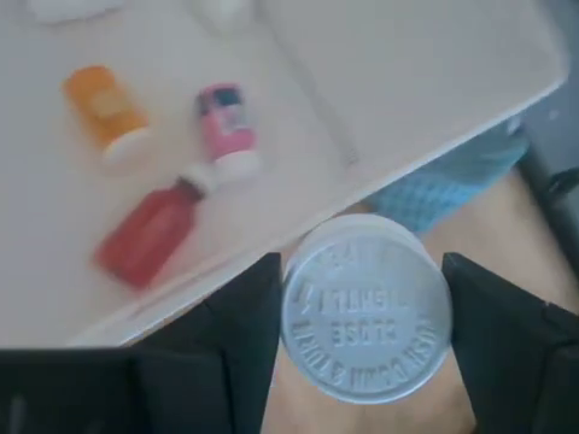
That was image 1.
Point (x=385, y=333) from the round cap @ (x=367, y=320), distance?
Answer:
It comes to 0.005 meters.
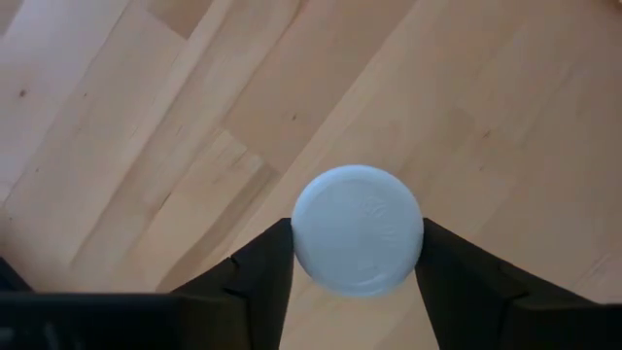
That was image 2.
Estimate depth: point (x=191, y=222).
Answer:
The depth is 0.181 meters.
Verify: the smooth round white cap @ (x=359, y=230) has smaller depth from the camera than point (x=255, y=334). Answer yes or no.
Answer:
No
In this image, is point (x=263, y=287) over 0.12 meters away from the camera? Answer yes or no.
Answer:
No
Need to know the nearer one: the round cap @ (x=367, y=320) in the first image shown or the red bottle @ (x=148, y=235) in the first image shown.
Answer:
The round cap is the nearer one.
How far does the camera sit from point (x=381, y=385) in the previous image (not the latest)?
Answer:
0.089 meters from the camera.
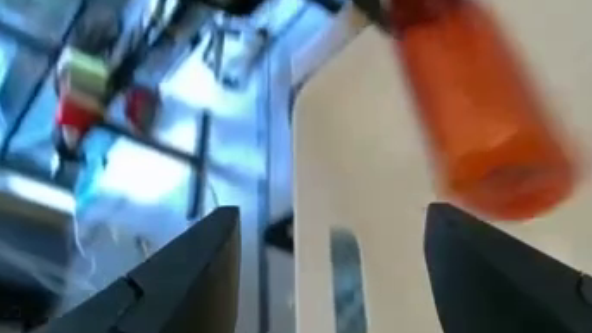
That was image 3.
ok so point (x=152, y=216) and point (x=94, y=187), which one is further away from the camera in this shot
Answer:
Looks like point (x=94, y=187).
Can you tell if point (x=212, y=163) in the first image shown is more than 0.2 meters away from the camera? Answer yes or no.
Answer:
Yes
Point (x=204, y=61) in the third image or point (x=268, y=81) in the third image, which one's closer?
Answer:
I'd say point (x=268, y=81) in the third image.
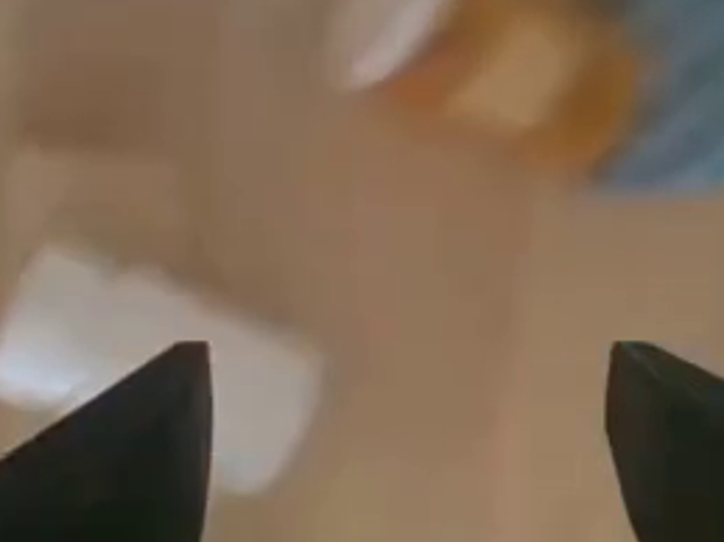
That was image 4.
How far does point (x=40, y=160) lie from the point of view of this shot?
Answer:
0.212 meters from the camera.
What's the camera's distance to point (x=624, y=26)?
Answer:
Around 0.243 meters.
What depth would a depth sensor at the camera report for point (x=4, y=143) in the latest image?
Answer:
0.209 meters, roughly.
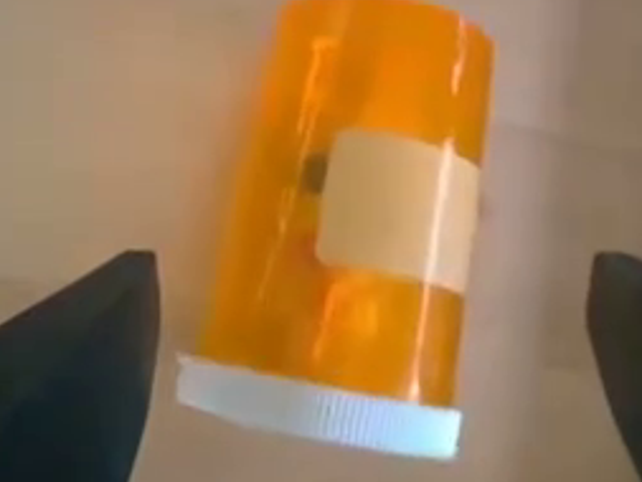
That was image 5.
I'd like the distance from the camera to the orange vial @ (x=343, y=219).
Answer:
Approximately 0.132 meters.
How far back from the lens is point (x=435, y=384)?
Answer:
0.134 meters or so.
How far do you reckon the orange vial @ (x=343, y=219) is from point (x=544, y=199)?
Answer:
About 0.066 meters apart.
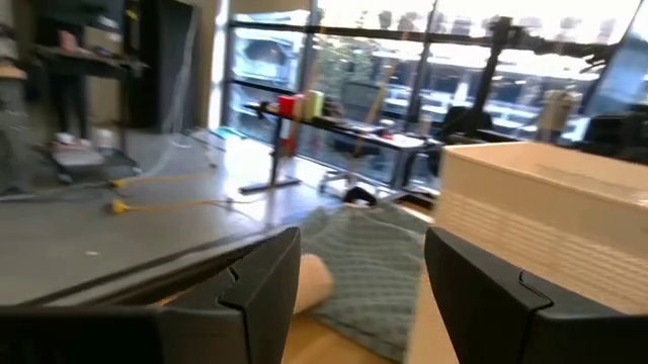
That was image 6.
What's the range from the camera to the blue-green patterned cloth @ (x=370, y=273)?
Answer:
Close to 0.399 meters.
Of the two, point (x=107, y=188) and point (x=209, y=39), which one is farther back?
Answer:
My answer is point (x=209, y=39).
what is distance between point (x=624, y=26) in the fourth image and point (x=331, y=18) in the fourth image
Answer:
~0.079 meters
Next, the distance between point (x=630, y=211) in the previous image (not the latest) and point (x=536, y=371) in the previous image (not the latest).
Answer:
Somewhere around 0.042 meters.
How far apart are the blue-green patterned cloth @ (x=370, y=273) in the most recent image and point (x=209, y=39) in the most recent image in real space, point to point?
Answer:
Around 5.259 meters, point to point.
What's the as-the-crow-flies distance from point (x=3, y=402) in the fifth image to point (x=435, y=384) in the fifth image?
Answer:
Around 0.078 meters, point to point.
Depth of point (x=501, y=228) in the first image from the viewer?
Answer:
Estimated at 0.452 meters.
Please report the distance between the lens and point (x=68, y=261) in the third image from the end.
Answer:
I'd say 0.220 meters.
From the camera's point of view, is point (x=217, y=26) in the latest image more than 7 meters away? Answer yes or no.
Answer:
No
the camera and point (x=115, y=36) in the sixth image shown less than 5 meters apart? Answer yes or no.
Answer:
Yes
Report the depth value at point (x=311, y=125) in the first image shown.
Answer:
Maybe 0.385 meters.
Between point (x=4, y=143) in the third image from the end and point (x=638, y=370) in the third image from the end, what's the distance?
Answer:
Estimated: 0.165 meters.
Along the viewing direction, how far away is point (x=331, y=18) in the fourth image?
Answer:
Maybe 0.226 meters.
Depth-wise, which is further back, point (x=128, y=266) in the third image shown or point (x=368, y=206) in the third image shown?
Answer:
Farther: point (x=128, y=266) in the third image shown
